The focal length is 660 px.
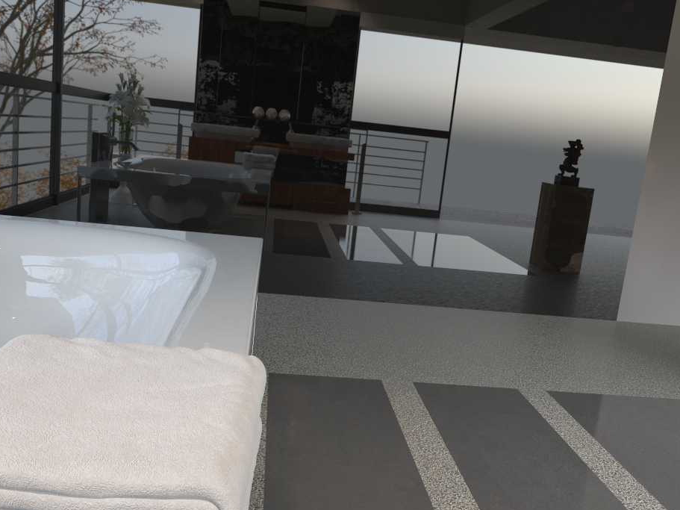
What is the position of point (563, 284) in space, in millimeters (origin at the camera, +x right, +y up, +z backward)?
(1298, -169, -3834)

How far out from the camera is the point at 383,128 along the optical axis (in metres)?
3.57

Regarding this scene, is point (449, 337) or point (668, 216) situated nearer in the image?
point (449, 337)

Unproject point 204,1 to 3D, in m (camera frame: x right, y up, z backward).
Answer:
(-0.68, 1.28, -3.37)

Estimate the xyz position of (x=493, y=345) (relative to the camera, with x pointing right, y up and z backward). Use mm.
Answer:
(735, -432, -3155)

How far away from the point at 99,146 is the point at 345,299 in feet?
5.06

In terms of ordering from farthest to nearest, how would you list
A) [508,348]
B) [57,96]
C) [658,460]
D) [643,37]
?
[643,37]
[57,96]
[508,348]
[658,460]

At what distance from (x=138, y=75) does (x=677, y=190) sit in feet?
10.0

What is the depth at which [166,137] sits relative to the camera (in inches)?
137

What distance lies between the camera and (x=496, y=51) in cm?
355

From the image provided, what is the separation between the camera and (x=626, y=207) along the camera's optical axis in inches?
149

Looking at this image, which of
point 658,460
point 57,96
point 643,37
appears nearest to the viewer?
point 658,460

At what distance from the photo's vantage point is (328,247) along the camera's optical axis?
12.0ft

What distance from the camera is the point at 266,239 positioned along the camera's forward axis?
363 centimetres

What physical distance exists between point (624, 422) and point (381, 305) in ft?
5.14

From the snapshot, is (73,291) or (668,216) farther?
(668,216)

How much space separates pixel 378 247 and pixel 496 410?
1493mm

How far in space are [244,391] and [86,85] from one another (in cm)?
310

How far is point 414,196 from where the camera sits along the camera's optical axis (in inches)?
144

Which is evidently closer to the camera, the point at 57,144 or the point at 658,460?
the point at 658,460

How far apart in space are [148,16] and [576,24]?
2254 millimetres

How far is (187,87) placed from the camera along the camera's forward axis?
135 inches

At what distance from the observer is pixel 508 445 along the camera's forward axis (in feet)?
6.87
